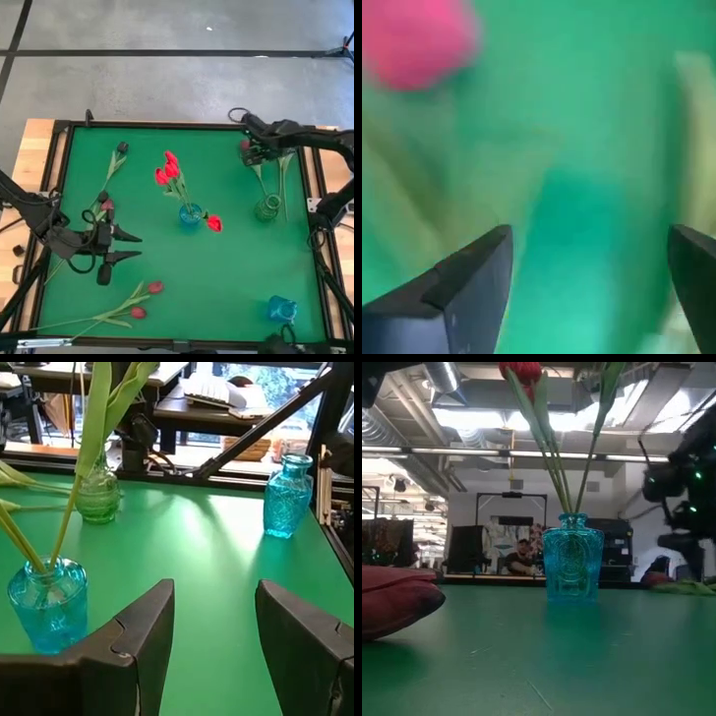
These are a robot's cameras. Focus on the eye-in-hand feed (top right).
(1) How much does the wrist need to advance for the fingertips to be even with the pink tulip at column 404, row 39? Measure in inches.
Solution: around 0.9 in
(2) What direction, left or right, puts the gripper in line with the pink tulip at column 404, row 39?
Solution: left
